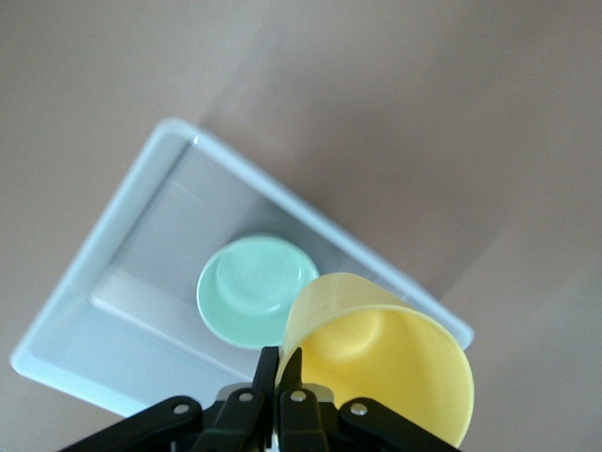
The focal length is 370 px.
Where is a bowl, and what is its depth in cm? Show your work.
Location: (249, 288)
Opposite edges: (223, 340), (279, 238)
Span in pixels = sqrt((279 - 223)^2 + (340 - 238)^2) = 116 px
True span ≈ 11.9 cm
Distance from the camera = focal length * true span / span in pixels = 370 * 11.9 / 116 = 38.0 cm
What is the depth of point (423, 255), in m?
0.415
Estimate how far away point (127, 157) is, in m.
0.349
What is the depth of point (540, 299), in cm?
44.7
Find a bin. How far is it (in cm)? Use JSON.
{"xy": [123, 235], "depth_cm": 37.3}
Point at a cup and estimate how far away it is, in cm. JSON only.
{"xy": [386, 363], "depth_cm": 20.5}
